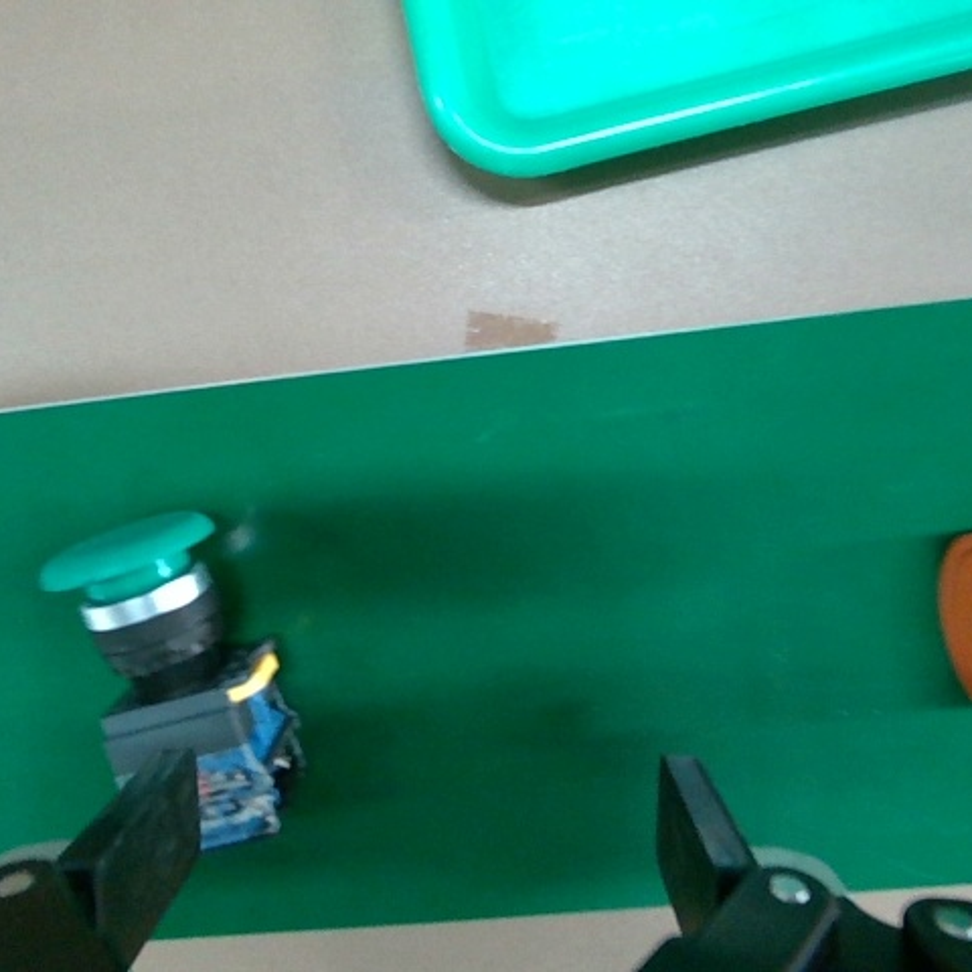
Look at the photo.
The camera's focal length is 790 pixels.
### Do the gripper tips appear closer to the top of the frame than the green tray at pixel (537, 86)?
No.

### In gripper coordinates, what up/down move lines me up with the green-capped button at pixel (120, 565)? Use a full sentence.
The gripper's vertical error to the green-capped button at pixel (120, 565), expressed in its own frame, is 4.0 centimetres up.

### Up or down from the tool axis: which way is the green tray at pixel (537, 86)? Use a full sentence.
In the end effector's frame, pointing straight at the green tray at pixel (537, 86) requires the gripper to move up.

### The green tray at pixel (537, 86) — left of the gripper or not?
No.

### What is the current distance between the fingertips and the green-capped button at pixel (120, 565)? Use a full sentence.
The green-capped button at pixel (120, 565) is located 8.5 centimetres from the end effector's fingertips.

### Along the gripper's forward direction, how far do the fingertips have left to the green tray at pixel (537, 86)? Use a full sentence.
In the gripper's forward direction, the gap from the tips to the green tray at pixel (537, 86) measures 9.9 centimetres.

